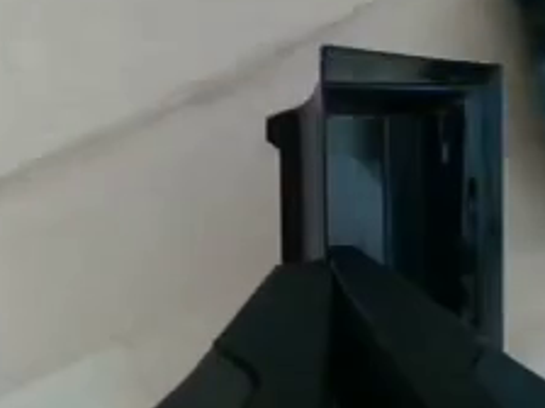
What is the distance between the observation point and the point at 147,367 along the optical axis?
18.0 cm

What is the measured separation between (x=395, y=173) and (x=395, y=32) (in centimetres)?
6.3

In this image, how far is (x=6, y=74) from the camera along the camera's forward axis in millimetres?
175

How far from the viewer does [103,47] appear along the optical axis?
17.6 cm

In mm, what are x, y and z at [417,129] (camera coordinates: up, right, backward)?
(12, 24, -130)

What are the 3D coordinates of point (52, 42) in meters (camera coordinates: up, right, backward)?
(0.037, -0.050, -0.176)

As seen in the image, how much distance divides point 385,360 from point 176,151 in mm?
111

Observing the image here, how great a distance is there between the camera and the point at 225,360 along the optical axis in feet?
0.242

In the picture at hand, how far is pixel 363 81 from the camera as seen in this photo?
0.370ft

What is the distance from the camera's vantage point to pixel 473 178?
12.8 centimetres

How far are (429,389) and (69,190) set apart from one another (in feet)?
0.411

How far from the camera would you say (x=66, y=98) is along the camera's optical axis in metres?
0.176

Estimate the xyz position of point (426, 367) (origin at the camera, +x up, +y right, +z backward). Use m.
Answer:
(-0.014, 0.014, -0.071)

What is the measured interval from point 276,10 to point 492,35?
0.167 ft

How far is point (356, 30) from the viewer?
0.592ft

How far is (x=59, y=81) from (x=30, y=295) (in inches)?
1.92

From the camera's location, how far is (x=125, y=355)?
179 mm
